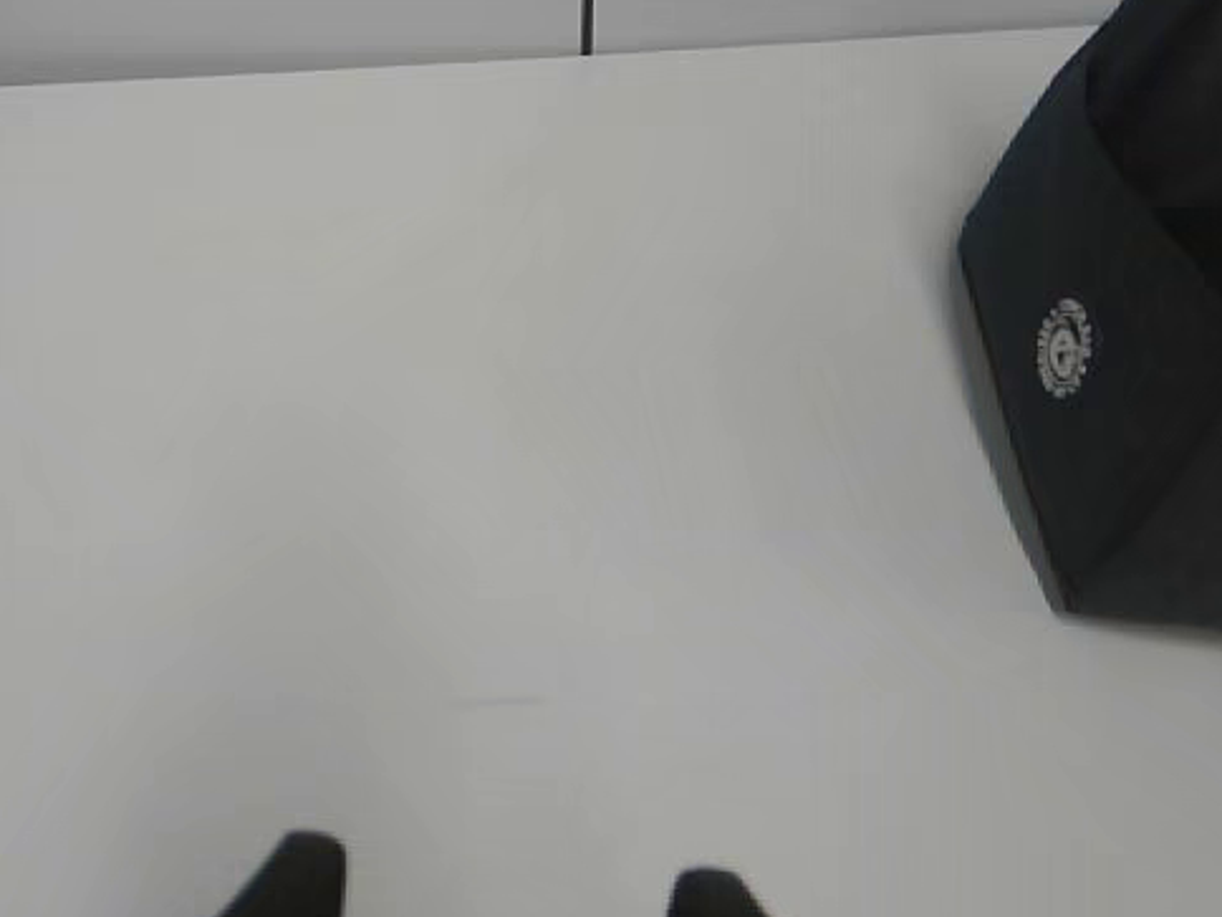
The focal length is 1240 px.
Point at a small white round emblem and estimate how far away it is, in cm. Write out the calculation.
Pixel: (1064, 334)
Opposite edges: (1059, 398), (1071, 300)
Size in pixels = sqrt((1071 - 1059)^2 + (398 - 300)^2) = 99 px
Actual size ≈ 3.3 cm
Distance from the camera = focal length * actual size / size in pixels = 1240 * 3.3 / 99 = 41.3 cm
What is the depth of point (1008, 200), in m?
0.497
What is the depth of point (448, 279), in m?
0.560
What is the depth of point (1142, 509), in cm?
37.0
